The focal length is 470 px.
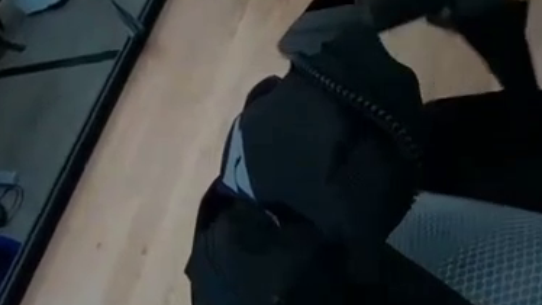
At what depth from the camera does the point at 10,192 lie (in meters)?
2.611

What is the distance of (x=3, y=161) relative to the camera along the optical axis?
283.6 centimetres

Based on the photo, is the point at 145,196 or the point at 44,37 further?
the point at 44,37

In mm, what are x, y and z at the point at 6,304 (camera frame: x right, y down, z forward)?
(-299, 172, 537)

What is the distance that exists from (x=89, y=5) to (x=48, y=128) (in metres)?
1.077

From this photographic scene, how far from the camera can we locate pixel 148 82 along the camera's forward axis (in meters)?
0.643

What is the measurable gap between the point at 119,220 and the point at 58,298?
0.344 ft

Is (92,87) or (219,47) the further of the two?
(92,87)

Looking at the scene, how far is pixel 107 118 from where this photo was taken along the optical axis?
64.7cm

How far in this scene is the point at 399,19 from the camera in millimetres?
204

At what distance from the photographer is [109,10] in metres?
3.196

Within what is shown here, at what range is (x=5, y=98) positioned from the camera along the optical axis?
3293mm

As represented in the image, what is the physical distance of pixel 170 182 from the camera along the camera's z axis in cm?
51.8

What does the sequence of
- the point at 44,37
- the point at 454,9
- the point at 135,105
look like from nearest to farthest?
the point at 454,9 → the point at 135,105 → the point at 44,37

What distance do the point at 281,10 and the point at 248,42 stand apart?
0.055m

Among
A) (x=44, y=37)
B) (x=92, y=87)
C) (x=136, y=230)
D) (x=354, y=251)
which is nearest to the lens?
(x=354, y=251)

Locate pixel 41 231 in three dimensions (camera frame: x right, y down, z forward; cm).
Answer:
(-27.5, 9.6, 57.3)

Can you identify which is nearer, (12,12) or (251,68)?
(251,68)

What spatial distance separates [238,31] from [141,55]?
0.172 metres

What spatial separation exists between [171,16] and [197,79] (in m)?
0.162

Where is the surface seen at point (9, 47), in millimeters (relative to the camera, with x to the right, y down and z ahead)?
(-1966, -786, 3676)

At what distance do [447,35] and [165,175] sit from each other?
32.3 centimetres

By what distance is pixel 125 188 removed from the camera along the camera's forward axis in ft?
1.810
